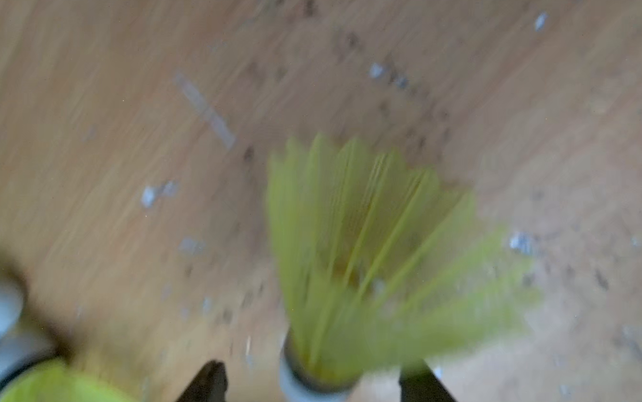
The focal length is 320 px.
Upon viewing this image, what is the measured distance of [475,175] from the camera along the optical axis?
3.91 inches

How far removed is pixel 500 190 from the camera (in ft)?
0.325

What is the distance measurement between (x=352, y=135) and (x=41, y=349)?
163 millimetres

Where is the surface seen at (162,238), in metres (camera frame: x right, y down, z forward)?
(-0.064, 0.014, 0.126)

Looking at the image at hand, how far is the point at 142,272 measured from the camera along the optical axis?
0.131 m

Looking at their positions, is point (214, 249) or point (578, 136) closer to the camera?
point (578, 136)

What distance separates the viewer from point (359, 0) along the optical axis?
0.095 meters

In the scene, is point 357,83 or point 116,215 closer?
point 357,83

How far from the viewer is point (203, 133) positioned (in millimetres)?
113

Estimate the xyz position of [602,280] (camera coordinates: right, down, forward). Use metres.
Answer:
(0.081, 0.021, 0.099)

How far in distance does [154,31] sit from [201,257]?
0.256 ft

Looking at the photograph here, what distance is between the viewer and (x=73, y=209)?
13.1cm

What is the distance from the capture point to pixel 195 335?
0.434ft

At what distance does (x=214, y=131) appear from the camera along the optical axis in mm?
112

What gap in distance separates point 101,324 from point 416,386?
0.449 feet

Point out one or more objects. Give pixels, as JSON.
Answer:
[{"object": "single shuttlecock", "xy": [361, 258]}]

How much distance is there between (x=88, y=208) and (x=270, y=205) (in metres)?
0.082

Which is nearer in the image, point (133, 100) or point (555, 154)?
point (555, 154)
